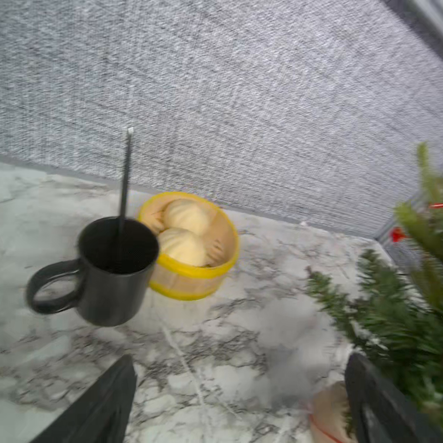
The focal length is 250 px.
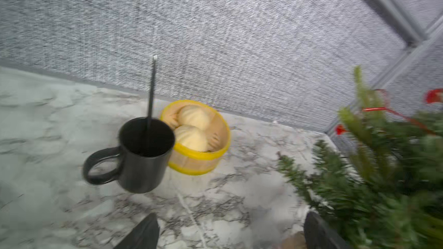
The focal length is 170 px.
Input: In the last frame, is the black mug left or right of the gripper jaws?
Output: left
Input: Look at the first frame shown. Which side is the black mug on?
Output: left
